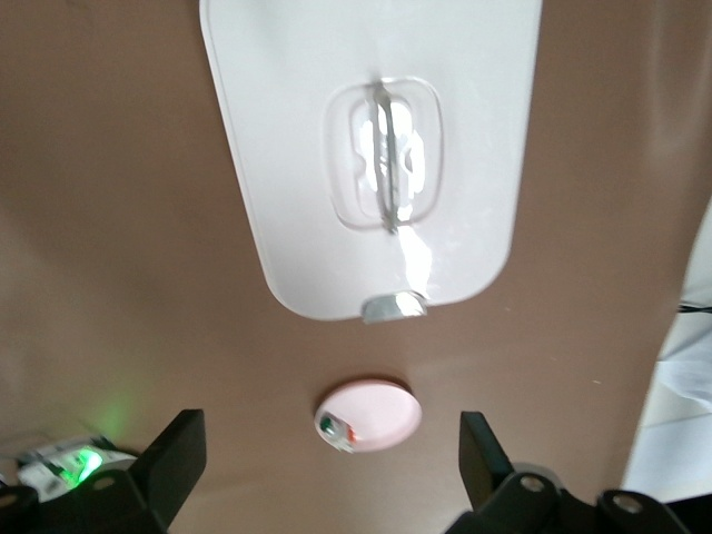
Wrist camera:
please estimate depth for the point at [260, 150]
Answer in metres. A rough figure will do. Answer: It's roughly 0.33 metres from the lens.
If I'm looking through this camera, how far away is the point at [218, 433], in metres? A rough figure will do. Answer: Roughly 0.75 metres from the viewpoint.
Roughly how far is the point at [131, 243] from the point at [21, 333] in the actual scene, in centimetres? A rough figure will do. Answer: I'd say 22 centimetres.
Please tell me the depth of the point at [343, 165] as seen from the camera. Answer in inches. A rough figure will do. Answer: Its depth is about 14 inches.
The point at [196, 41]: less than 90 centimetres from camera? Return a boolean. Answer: True
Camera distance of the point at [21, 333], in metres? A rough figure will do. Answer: I'd estimate 0.58 metres.
